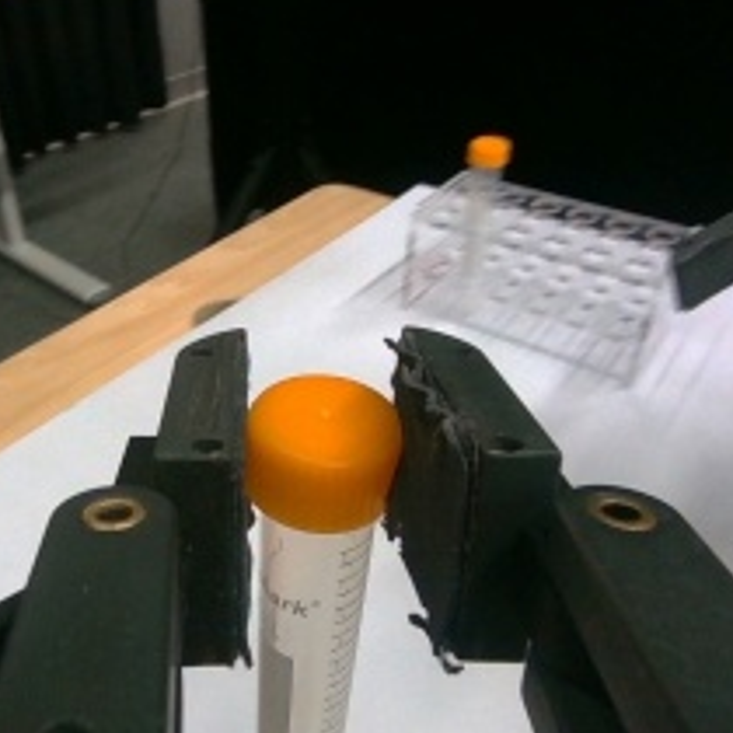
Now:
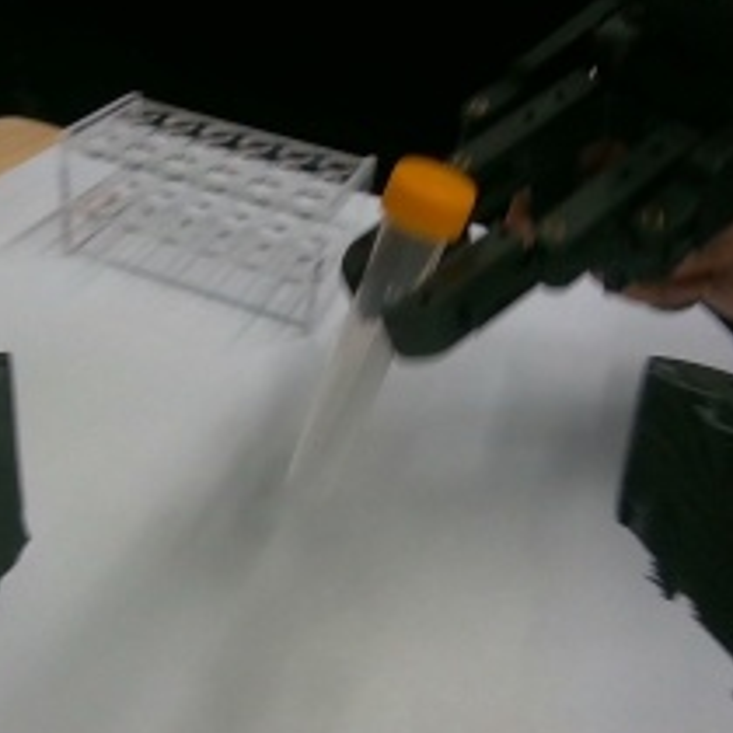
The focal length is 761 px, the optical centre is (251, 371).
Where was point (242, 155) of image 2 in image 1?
[571, 225]
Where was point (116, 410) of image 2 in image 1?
hidden
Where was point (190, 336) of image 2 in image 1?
[516, 383]
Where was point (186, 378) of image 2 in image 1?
hidden
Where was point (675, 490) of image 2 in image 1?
on the gripper
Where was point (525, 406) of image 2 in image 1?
out of view
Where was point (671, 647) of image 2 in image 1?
out of view
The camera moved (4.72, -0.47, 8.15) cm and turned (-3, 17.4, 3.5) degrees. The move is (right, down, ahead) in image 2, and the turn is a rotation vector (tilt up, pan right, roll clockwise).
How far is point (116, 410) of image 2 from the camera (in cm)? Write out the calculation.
In image 1: hidden, so can't triangulate
Depth by eye ~ 34.9 cm
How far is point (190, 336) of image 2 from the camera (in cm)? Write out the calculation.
In image 1: (516, 383)
Lens distortion: small
Without the rotation = (516, 383) rotated by (3, -17.4, -3.5) degrees = (274, 335)
Disparity in x = 274 - 190 = 84 px
Pixels from centre = 274 - 251 = 23 px
Depth = (focal length * move right - pixels from centre * move ahead) / disparity = (761 * 4.72 - 23 * 8.15) / 84 = (3591.92 - 187.45) / 84 = 3404.47 / 84 = 40.5 cm
